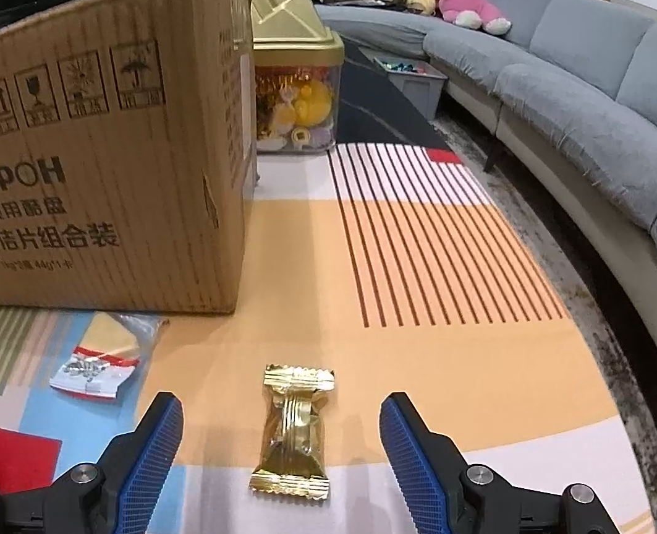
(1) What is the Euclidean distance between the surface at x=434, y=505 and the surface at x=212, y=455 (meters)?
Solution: Roughly 0.097 meters.
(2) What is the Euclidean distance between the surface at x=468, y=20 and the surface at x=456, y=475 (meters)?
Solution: Roughly 2.202 meters.
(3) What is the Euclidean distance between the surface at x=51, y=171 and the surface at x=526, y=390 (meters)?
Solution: Roughly 0.237 meters.
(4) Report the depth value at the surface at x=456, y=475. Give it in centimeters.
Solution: The depth is 7.6 centimeters.
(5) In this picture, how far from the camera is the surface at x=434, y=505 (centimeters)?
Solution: 7.0 centimeters, roughly.
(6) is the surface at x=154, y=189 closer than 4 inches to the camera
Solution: No
